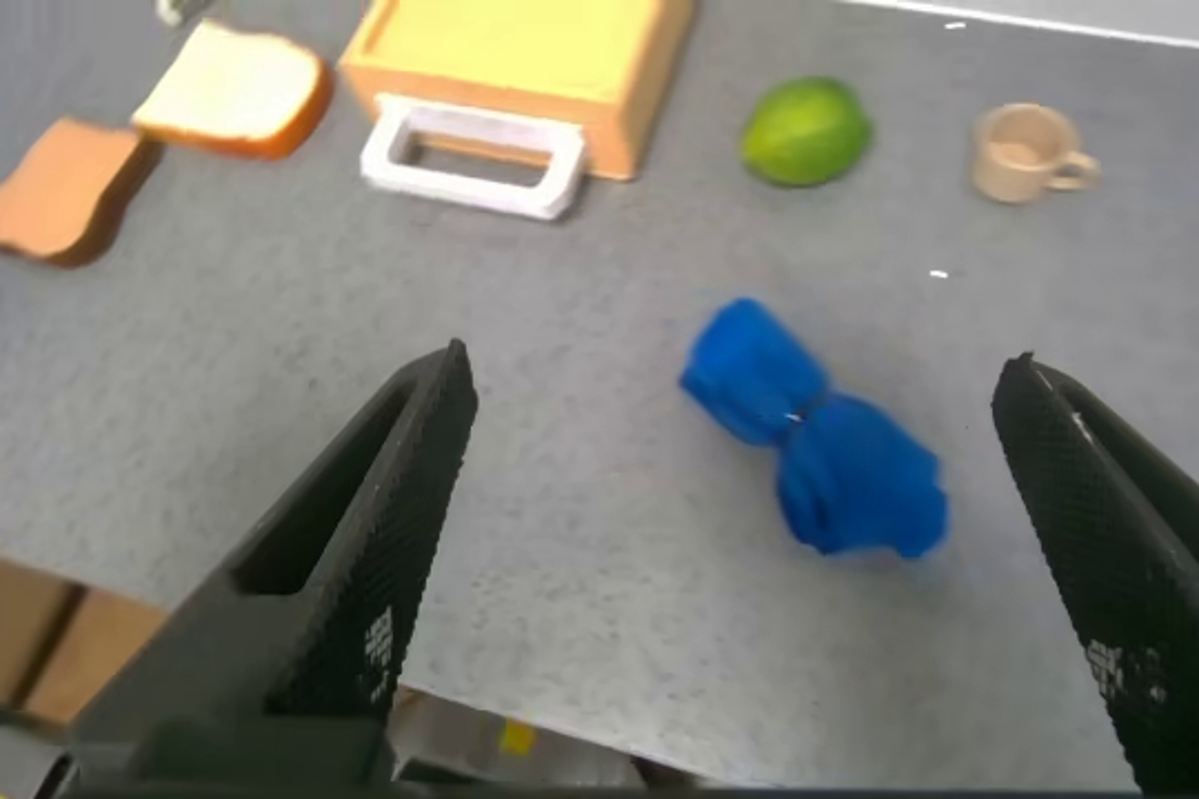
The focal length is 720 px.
Moving the handle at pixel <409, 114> horizontally to reach the green lime: right or left? Answer: right
Fingers open to 200 millimeters. Is the green lime too wide for them? Answer: No
Moving the handle horizontally to reach the blue cloth at pixel <858, 491>: right or left? Answer: right
To put the blue cloth at pixel <858, 491> at the handle, which way in the frame must it move? Answer with up or down. Answer: up
vertically in the picture, does the blue cloth at pixel <858, 491> go down or up to reach the green lime? Answer: up
